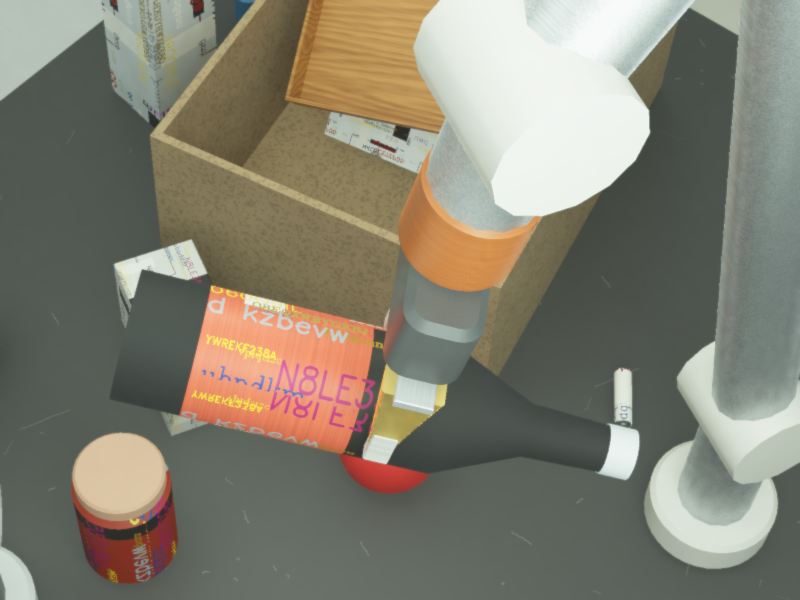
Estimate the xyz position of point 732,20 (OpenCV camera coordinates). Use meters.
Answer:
(0.522, -0.438, 2.701)

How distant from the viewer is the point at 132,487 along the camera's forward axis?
48.01 inches

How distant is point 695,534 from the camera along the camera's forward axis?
51.62 inches

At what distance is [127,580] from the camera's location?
1291 millimetres

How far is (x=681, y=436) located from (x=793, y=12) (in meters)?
0.64

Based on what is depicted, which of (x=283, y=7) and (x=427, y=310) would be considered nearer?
(x=427, y=310)

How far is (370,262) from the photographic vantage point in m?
1.32

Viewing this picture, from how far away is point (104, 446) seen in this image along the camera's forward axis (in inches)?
48.70

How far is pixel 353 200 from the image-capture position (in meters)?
1.52

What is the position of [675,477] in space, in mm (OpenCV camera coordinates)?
(214, 138, 1339)

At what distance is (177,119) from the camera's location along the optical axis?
4.433 ft

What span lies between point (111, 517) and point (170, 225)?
0.30 metres

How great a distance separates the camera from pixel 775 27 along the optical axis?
0.83 metres

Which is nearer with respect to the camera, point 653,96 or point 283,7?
point 283,7

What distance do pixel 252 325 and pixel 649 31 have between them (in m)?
0.32

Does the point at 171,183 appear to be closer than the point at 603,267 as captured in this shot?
Yes

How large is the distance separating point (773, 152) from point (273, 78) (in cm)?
68.7
